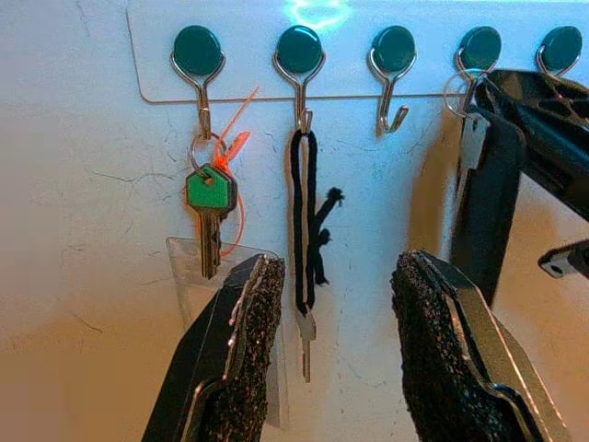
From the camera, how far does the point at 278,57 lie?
123mm

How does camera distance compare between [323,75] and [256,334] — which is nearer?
[256,334]

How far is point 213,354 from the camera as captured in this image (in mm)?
70

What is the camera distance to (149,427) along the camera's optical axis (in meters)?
0.062

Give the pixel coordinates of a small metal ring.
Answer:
(457,92)

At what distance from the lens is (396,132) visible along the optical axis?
0.463ft

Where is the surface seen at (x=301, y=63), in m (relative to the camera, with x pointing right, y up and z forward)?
(0.001, 0.052, 0.124)

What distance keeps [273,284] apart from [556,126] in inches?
3.50

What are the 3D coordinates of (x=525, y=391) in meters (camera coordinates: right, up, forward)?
(0.037, -0.028, 0.061)

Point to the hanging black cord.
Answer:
(304,222)

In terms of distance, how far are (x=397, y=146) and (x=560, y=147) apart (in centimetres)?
5.5

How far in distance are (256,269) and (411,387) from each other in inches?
1.81

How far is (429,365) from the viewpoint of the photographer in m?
0.078

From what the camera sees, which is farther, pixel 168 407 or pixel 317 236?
pixel 317 236

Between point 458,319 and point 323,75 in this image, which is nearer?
point 458,319

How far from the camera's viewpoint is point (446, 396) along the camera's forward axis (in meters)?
0.070

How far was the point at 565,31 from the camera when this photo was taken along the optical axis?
5.12 inches

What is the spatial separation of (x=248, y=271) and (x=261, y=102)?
0.064 m

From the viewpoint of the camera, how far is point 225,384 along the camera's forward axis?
0.067 meters
